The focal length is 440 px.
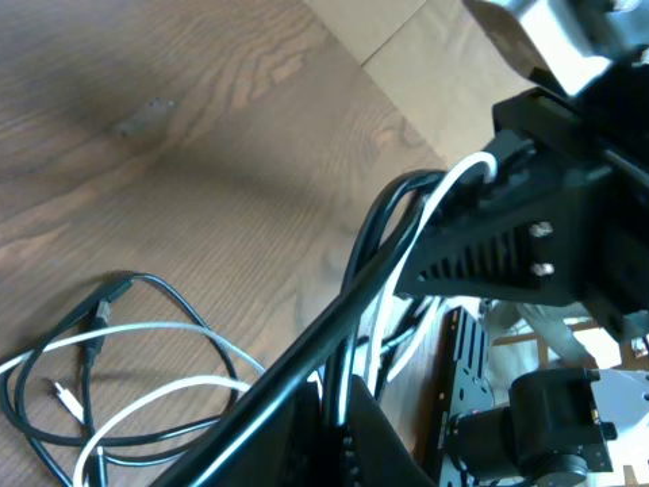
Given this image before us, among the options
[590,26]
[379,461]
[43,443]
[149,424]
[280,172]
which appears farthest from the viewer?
[280,172]

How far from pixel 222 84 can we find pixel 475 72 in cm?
47.3

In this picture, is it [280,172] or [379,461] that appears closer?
[379,461]

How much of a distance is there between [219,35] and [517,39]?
0.511 m

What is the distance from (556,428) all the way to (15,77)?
52.1cm

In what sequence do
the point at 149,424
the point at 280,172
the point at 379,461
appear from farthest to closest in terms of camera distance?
the point at 280,172 > the point at 149,424 > the point at 379,461

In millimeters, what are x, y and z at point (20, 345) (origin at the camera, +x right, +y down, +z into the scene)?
(-186, 62, 264)

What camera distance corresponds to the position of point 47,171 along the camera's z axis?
32.7cm

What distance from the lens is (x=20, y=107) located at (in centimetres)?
33.6

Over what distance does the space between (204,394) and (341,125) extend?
1.512 ft

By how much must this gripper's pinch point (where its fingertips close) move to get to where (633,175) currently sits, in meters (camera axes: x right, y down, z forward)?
(0.101, -0.056, 0.046)

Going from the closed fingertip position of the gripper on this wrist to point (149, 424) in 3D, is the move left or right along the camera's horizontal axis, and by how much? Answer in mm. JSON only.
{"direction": "left", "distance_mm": 116}

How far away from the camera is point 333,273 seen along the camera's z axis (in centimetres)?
49.4

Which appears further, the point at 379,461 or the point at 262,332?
the point at 262,332

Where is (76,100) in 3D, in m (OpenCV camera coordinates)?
(-0.213, -0.123, 0.373)

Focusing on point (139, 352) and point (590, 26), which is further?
point (139, 352)

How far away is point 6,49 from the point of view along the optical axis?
0.350 m

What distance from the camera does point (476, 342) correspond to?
0.590 meters

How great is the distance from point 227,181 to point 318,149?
0.182m

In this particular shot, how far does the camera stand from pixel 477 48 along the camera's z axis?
74.6 centimetres

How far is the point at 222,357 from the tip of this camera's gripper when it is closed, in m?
0.276

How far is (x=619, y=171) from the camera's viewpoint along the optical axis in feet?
0.476

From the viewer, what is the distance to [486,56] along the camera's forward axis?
0.749 meters

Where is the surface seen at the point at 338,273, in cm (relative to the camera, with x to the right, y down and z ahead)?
(1.6, 3.5, 50.1)

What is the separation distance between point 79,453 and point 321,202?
0.361 meters

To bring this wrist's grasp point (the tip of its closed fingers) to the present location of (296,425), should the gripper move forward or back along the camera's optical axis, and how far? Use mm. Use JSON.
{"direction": "back", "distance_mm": 18}

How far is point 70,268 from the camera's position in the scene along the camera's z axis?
30.6 cm
